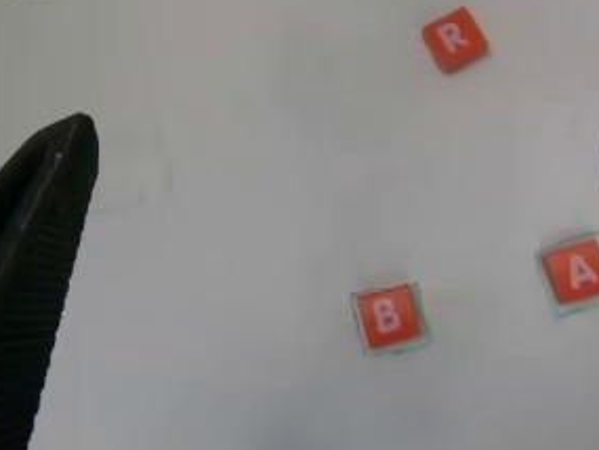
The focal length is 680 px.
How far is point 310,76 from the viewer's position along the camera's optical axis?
1.389 feet

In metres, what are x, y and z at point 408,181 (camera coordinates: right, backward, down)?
(0.066, -0.409, -0.026)

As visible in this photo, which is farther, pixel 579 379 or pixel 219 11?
pixel 219 11

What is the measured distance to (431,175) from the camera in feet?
1.341

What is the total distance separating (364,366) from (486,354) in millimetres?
69

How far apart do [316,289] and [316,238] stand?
1.17 inches

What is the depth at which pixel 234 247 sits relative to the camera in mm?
412

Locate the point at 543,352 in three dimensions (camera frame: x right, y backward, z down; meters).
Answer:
(0.137, -0.390, 0.071)

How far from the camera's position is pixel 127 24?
43.8 cm

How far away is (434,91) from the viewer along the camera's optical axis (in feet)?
1.364

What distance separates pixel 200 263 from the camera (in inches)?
16.23

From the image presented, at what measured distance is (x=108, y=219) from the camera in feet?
1.380

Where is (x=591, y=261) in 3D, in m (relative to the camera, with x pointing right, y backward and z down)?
(0.162, -0.381, 0.020)

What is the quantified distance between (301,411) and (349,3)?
252mm

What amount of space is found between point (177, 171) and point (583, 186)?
245mm

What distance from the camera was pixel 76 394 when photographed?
0.407 metres

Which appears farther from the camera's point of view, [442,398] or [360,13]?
[360,13]

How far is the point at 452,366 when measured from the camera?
39.2cm

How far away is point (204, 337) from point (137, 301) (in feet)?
0.152

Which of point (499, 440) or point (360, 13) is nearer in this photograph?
point (499, 440)

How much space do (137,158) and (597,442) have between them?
312 mm
